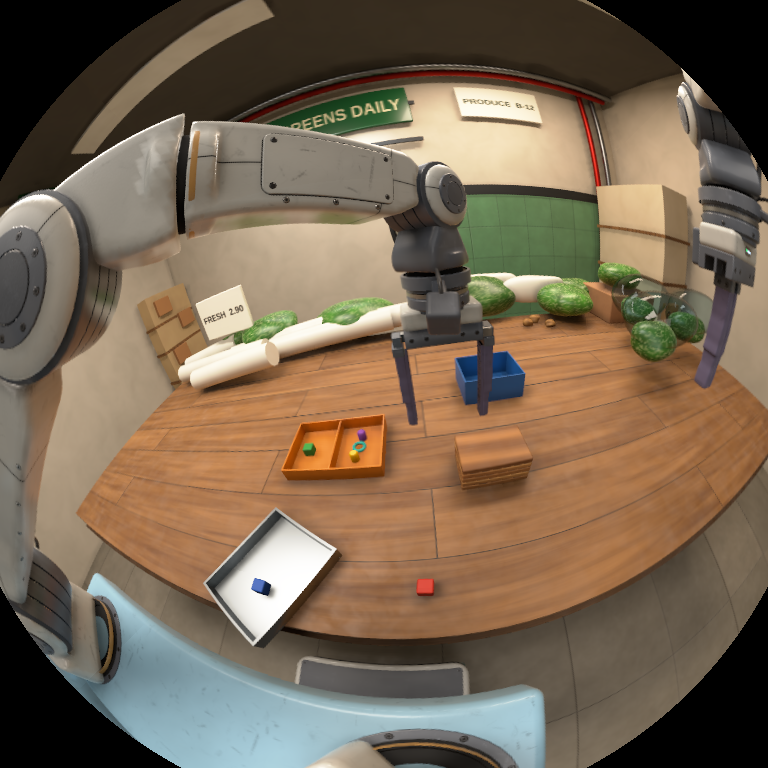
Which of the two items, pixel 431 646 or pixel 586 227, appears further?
pixel 586 227

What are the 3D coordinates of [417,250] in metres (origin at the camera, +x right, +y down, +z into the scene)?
(0.029, -0.114, 0.203)

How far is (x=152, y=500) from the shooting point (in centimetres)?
49.6

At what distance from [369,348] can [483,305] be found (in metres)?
0.513

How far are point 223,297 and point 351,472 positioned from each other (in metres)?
1.096

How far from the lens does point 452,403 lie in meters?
0.657

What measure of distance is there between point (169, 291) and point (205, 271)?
1.581ft

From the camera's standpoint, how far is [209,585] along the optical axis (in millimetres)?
294

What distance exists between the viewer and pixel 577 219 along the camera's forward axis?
5.862 ft

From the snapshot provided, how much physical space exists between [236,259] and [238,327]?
1717 mm

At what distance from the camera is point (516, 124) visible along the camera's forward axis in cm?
137.2

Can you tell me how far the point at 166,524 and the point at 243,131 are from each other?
2.510 ft

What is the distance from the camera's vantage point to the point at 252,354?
92.2 centimetres

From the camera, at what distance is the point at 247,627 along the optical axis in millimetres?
246

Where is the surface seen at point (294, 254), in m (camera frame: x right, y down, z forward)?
(-0.875, -1.266, 2.243)

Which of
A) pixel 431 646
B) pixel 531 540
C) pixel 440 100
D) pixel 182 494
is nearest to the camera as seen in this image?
pixel 531 540

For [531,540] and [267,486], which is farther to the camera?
[267,486]

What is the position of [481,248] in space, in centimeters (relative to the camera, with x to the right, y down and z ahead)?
(91.2, -126.7, 210.6)

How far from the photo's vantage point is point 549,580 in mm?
251

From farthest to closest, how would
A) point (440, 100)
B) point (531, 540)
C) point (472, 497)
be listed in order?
point (440, 100)
point (472, 497)
point (531, 540)

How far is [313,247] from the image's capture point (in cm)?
220.8

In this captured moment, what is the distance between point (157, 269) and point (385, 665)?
381.0 centimetres

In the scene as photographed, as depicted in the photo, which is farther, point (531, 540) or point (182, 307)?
point (182, 307)
